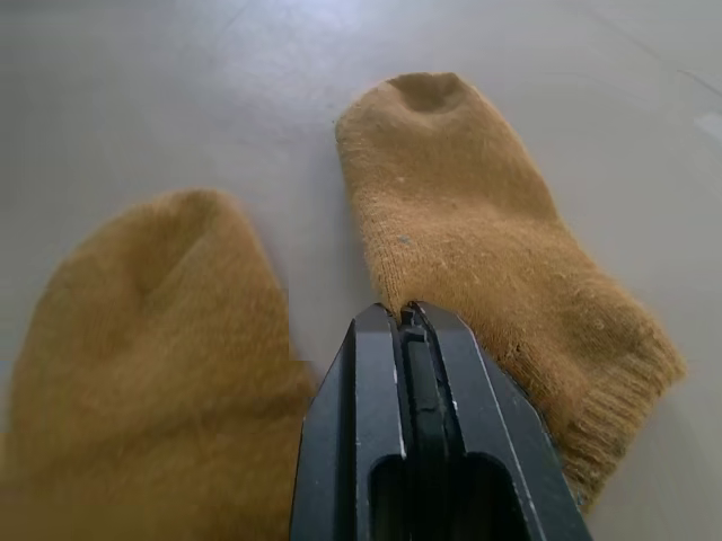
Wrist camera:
**Between the spot at (47, 345) and the spot at (388, 384), which is at greater depth?
a) the spot at (47, 345) b) the spot at (388, 384)**
a

**How far back from the lens is the spot at (414, 259)?
a) 10.9 cm b) 7.7 cm**
a

**Kindly provide the distance between the spot at (542, 315) and the spot at (47, 345).
a) 23.1 cm b) 11.8 cm c) 45.1 cm d) 6.0 cm**
b

**What's the depth of the spot at (542, 315) in this frame?
a) 16.3 cm b) 10.6 cm**
b

**Using depth, how far is the spot at (51, 391) from the spot at (212, 21)?
a) 22.2 cm b) 38.8 cm c) 12.7 cm**
a

**How far does the camera sit from the spot at (298, 32)?
a) 23.9 cm b) 159.0 cm c) 84.6 cm d) 45.0 cm**
a

